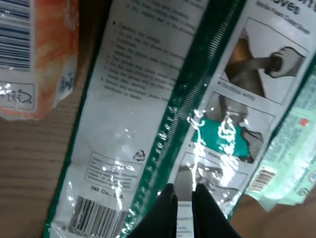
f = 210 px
How far ahead of the fingertips, along the gripper's axis, is the orange tissue pack near [26, 53] in cm?
1.0 cm.
Determine the left-right offset of the orange tissue pack near [26, 53] from the fingertips.
A: 5.6 cm to the right
B: 5.6 cm to the left
B
up or down, end-effector frame, gripper line to the orange tissue pack near [26, 53], how far
A: 5.9 cm up
B: 5.9 cm down
A
